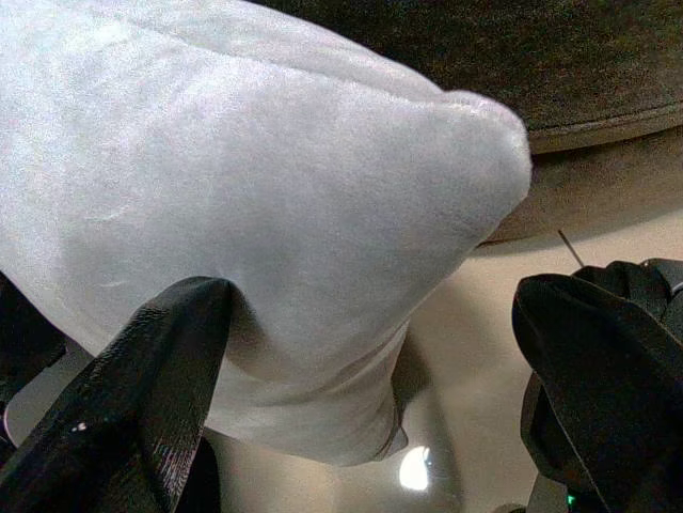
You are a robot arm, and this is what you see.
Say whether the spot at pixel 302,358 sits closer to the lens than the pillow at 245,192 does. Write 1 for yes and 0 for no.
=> 0
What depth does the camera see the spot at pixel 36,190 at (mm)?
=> about 108 millimeters
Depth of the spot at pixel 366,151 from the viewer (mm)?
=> about 72 millimeters
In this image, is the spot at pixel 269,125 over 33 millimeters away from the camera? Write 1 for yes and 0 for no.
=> 1
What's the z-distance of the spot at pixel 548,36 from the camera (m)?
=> about 0.187 meters
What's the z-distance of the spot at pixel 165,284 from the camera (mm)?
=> about 102 millimeters
